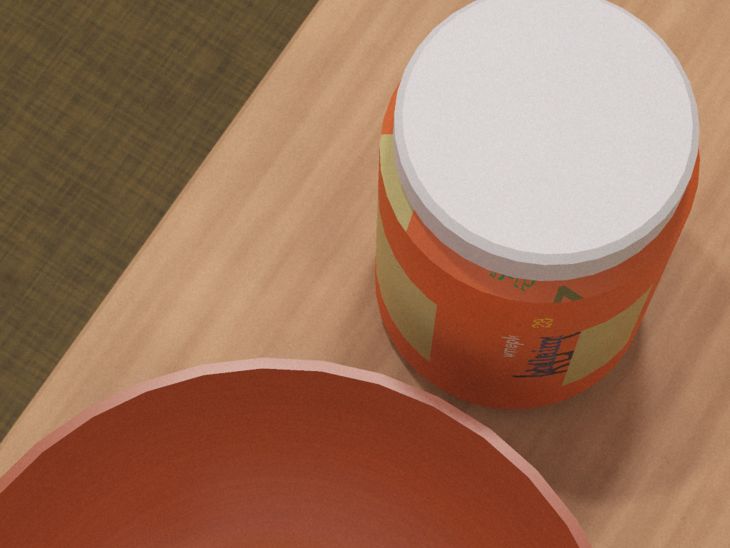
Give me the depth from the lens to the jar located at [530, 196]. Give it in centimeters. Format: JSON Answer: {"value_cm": 45.0}
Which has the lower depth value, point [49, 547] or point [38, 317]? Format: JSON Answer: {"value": "point [49, 547]"}
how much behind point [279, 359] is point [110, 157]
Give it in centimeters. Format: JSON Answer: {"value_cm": 73.8}
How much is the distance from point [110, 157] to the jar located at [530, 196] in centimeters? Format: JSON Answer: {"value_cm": 81.8}
